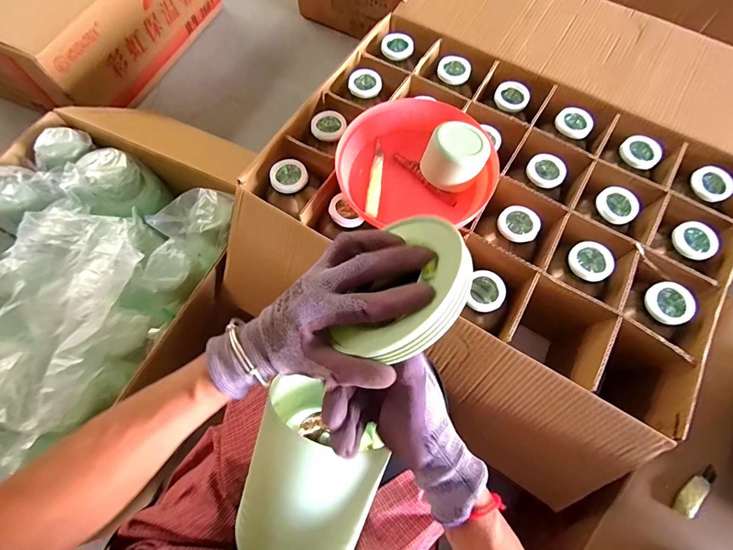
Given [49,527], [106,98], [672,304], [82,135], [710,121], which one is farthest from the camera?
[106,98]

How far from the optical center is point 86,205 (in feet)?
2.273

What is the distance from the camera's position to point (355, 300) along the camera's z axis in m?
0.255

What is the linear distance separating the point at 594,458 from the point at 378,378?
1.471 ft

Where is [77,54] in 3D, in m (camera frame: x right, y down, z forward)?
(-0.722, -0.551, 0.906)

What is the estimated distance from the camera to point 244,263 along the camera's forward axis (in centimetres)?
63.1

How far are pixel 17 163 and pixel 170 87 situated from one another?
0.531 m

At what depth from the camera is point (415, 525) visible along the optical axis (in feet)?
1.262

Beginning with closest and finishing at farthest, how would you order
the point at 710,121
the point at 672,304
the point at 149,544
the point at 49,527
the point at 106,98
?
the point at 49,527 → the point at 149,544 → the point at 672,304 → the point at 710,121 → the point at 106,98

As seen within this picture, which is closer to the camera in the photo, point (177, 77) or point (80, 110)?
point (80, 110)

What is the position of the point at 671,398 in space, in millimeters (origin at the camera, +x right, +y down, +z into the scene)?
(416, 168, 494)

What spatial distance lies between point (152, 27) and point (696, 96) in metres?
1.354

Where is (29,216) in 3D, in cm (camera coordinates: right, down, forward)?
(-60.0, -10.4, 64.6)

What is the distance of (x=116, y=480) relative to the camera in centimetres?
27.1

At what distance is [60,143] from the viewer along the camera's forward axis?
73.7 cm

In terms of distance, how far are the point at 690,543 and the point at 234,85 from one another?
1.445 m

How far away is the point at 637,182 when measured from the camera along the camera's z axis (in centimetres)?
58.8

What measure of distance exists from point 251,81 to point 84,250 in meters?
0.768

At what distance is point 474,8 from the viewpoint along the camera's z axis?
70.5cm

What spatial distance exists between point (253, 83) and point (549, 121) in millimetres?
900

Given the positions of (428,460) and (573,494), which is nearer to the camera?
(428,460)

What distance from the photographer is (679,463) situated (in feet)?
1.877

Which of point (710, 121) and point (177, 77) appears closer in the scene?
point (710, 121)
